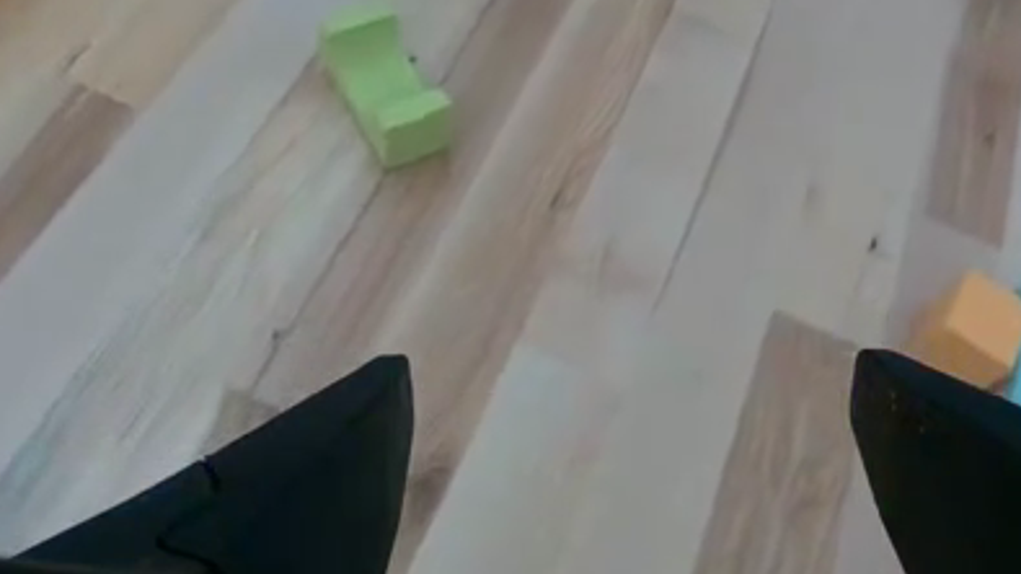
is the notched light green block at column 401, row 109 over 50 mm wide no
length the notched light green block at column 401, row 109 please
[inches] 2.6 in
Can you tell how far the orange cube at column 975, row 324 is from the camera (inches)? 12.3 in
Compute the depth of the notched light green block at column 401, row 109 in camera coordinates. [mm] 321 mm
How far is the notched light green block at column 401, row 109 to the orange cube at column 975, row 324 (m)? 0.231 m
